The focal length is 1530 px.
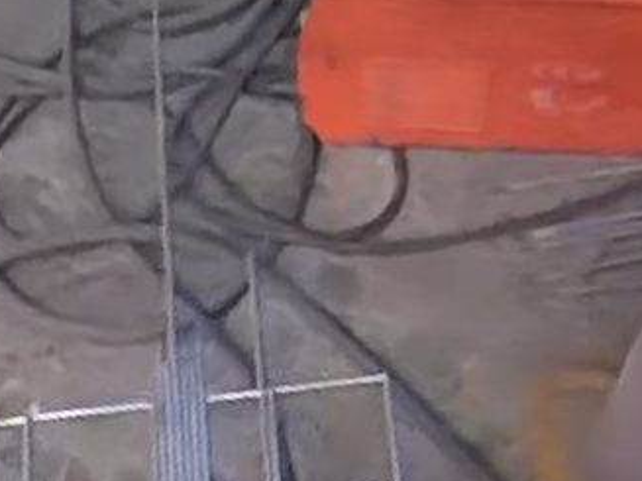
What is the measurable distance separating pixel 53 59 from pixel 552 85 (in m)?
0.429

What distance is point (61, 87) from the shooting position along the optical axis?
1284 mm

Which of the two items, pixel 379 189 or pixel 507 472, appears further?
pixel 379 189

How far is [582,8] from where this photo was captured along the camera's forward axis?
1070mm

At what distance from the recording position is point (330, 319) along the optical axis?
1.159m

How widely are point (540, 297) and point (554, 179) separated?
0.328 feet

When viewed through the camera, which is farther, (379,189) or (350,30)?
(379,189)

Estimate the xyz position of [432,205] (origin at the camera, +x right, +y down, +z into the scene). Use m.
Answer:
(0.088, -0.028, 1.200)

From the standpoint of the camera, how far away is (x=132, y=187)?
124.3cm

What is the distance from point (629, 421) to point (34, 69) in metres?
0.741

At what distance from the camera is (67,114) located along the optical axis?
1276 millimetres

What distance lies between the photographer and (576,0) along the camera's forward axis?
1067 mm

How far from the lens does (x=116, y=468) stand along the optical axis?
1.113m

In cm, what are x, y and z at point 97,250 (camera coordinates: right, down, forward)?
(-17.1, 0.7, 118.8)

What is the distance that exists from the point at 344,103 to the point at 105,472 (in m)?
0.320

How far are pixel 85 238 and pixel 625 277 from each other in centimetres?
41.6

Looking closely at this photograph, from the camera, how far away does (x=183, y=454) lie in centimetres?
65.7

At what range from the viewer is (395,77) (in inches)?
44.05

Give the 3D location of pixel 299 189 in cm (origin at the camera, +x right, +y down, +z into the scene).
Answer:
(-1.7, -4.1, 122.2)

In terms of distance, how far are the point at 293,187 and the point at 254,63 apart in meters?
0.119
